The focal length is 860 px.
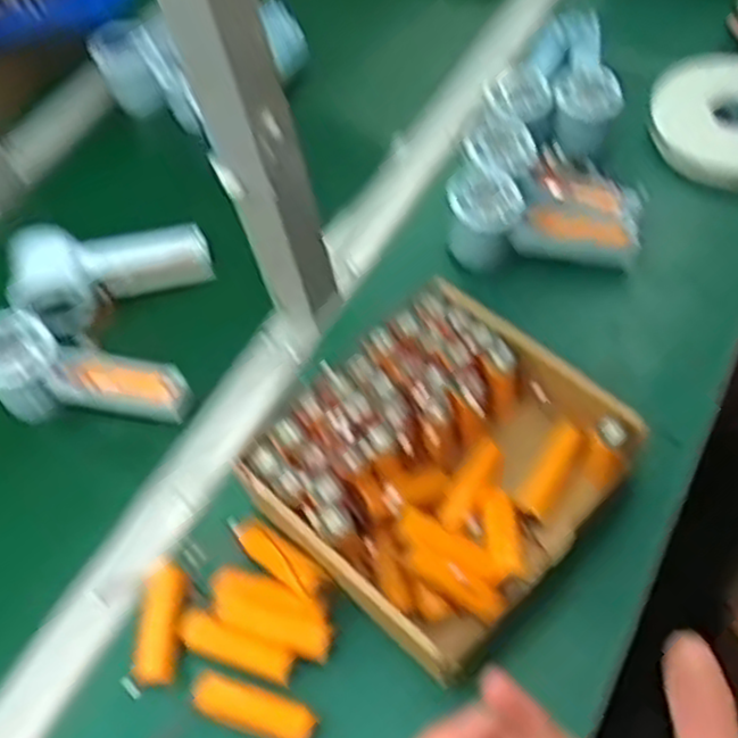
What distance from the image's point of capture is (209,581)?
0.572 meters

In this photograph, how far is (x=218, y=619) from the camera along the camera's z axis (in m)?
0.547

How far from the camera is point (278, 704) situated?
0.524 m

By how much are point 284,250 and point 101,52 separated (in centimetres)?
37.0

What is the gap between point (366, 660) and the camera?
1.803 feet

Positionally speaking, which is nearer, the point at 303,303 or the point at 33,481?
the point at 303,303

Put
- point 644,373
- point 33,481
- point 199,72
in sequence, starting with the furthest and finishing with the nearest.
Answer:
point 33,481 → point 644,373 → point 199,72

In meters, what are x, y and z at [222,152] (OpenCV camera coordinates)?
(-0.091, -0.136, 0.545)

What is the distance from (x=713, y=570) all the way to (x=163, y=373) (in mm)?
817

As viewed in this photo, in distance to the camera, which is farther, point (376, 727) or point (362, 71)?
point (362, 71)

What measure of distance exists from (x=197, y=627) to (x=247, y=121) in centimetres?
31.2

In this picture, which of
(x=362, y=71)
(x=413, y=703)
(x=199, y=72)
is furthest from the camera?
(x=362, y=71)

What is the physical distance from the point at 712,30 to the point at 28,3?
0.655 metres

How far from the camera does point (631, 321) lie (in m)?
0.642

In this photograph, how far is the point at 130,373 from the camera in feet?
2.138

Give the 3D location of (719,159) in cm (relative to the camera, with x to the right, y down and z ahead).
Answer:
(31.4, -18.8, 74.0)

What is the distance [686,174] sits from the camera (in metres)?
0.739

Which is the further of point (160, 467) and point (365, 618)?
point (160, 467)

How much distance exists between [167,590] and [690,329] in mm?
420

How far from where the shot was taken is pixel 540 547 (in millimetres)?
560

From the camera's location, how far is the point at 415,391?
0.563 meters

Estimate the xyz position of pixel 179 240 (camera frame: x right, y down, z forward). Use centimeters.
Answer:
(-15.6, -10.7, 72.3)

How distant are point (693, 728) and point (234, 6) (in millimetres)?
405
